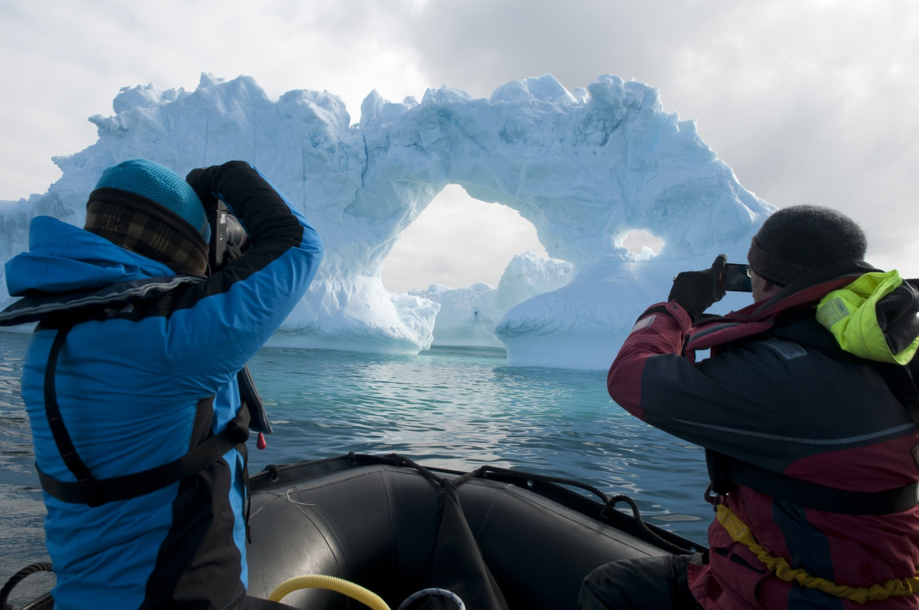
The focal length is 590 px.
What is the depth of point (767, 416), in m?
1.030
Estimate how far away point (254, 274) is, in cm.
101.7
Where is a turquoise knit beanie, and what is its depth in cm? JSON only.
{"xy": [158, 189], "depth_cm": 102.5}
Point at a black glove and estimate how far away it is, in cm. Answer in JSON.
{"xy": [698, 288], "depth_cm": 138.1}
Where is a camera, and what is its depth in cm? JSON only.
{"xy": [225, 237], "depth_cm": 116.0}
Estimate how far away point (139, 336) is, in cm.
91.1
